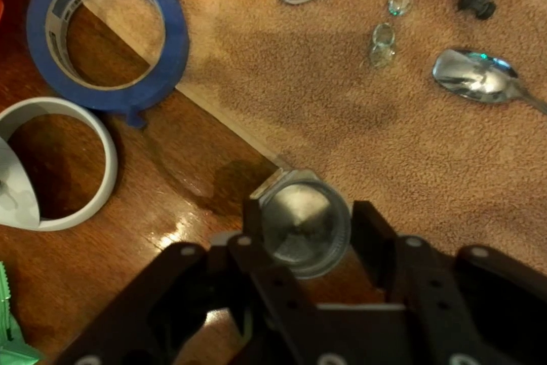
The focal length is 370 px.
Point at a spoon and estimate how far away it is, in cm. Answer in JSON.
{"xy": [474, 75], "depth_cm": 28.8}
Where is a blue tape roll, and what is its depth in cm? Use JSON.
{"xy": [109, 51], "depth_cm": 28.1}
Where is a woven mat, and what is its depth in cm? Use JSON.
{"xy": [376, 122], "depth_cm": 28.8}
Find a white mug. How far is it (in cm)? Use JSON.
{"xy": [56, 163], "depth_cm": 28.0}
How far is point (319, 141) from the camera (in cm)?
28.4
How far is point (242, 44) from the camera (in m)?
0.281
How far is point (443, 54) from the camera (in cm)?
29.0
